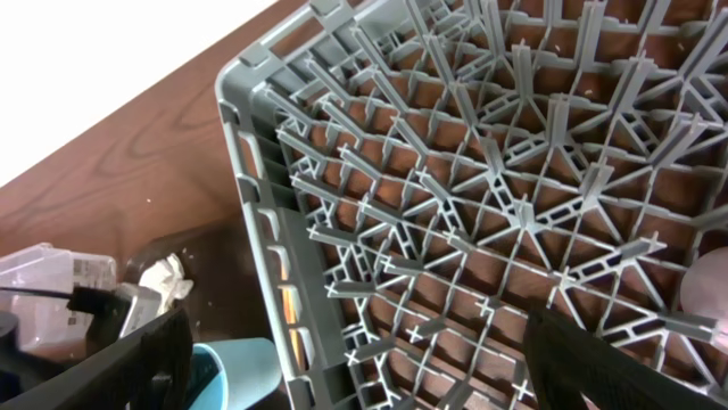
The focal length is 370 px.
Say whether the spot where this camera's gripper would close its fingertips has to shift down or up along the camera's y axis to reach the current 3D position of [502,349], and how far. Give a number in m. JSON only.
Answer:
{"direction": "down", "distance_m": 0.087}

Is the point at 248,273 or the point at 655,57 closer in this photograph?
the point at 655,57

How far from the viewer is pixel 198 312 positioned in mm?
468

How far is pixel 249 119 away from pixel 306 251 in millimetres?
162

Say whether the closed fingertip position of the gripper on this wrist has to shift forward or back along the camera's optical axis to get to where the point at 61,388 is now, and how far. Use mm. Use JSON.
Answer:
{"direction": "back", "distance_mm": 32}

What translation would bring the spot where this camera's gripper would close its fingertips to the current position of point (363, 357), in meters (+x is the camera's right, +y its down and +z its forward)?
(0.002, 0.084, 0.189)

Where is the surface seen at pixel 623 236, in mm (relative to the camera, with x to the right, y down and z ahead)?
(203, 26, 283)

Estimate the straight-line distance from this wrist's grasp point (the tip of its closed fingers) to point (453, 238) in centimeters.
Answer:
25.3

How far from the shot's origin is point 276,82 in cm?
43.2

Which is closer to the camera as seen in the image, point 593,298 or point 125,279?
point 593,298

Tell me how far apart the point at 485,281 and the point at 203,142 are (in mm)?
429

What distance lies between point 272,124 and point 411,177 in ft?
0.633

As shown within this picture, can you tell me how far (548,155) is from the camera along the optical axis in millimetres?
315

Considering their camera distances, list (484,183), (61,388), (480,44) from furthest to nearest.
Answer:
(480,44)
(484,183)
(61,388)

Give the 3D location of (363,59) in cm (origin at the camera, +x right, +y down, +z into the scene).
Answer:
(0.3, -16.5, 42.4)

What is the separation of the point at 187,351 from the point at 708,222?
32.8 cm

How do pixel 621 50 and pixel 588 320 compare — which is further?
pixel 621 50

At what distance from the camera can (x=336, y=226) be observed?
0.399 m

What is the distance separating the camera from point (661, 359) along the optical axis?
0.257m

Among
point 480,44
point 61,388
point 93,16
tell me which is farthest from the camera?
point 93,16

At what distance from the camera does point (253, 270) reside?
444 mm

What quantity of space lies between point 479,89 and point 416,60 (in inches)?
3.09

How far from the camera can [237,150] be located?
365 mm

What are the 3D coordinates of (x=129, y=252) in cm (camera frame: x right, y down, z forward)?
(-35.1, 7.4, 55.5)

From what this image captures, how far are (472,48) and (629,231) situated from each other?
0.215m

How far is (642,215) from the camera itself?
0.899 feet

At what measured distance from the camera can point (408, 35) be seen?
403 millimetres
